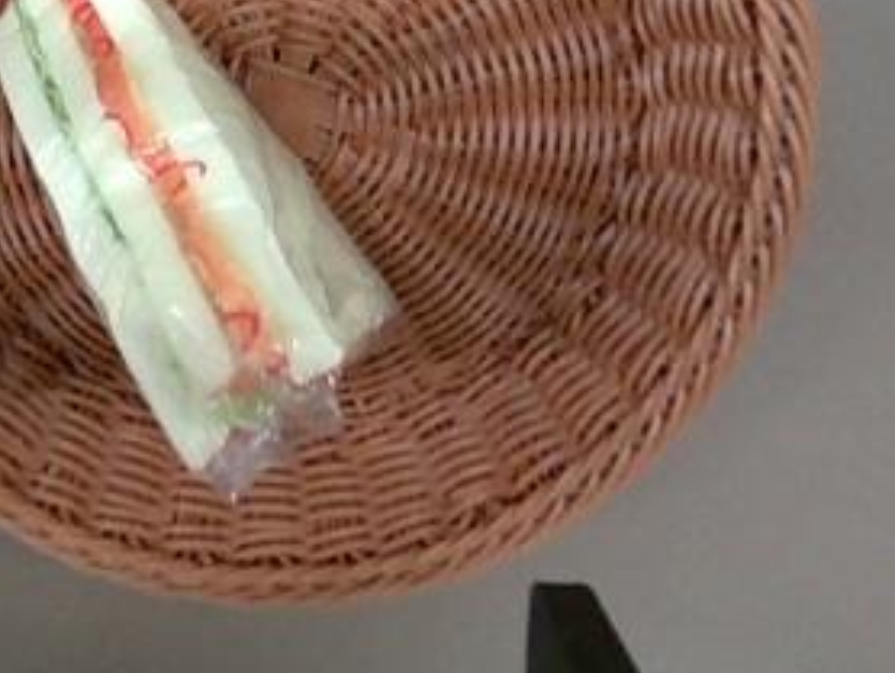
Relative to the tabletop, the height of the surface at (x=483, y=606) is 0 centimeters.
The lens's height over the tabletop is 39 centimeters.
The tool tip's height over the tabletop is 24 centimeters.
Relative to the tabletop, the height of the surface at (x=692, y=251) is 4 centimeters.
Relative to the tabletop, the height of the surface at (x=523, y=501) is 5 centimeters.
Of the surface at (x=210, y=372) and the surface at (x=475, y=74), the surface at (x=475, y=74) is lower.
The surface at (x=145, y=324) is 11 centimeters above the tabletop.
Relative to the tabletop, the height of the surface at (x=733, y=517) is 0 centimeters.
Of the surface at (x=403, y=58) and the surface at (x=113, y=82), the surface at (x=403, y=58) is lower.
